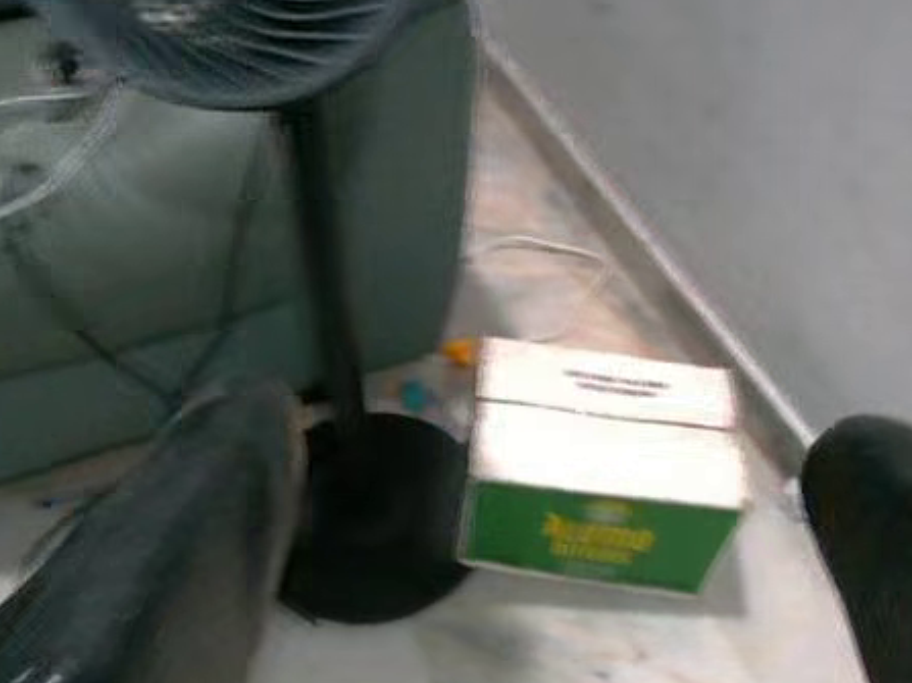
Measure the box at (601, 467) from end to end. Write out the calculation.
Actual size ≈ 27.2 cm
Endpoints: (471, 449), (746, 488)
Size in the image = √((746 - 471)² + (488 - 449)²) = 278 px
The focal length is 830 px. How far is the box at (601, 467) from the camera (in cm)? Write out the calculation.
Distance = focal length · actual size / size in the image = 830 · 27.2 / 278 = 81.2 cm
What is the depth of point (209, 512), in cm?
7.2
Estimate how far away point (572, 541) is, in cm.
85.5
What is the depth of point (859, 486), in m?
0.088
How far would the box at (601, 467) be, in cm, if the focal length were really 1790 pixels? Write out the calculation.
Distance = focal length · actual size / size in the image = 1790 · 27.2 / 278 = 175.1 cm
